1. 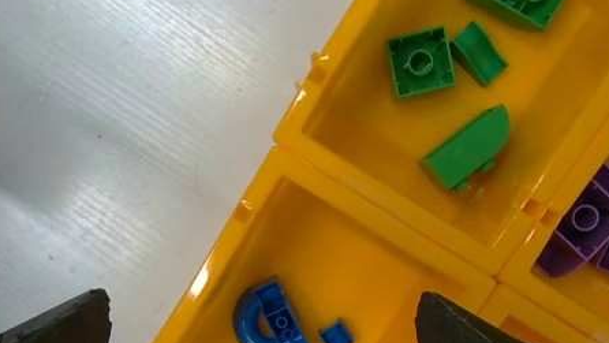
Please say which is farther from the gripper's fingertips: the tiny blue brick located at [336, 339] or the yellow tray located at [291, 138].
tiny blue brick
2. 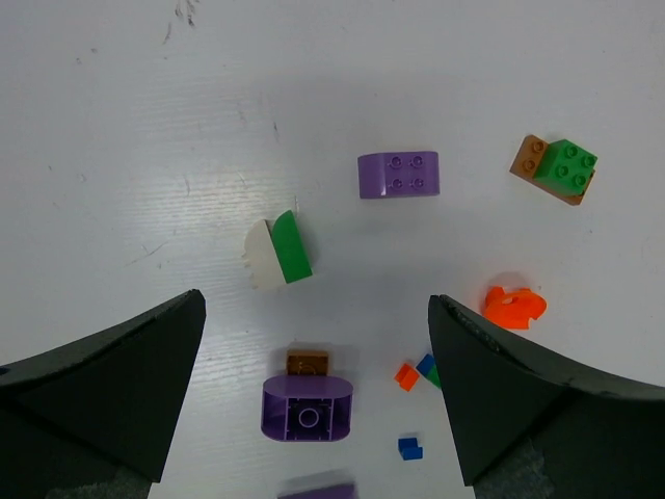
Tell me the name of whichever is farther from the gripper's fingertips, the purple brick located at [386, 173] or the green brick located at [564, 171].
green brick
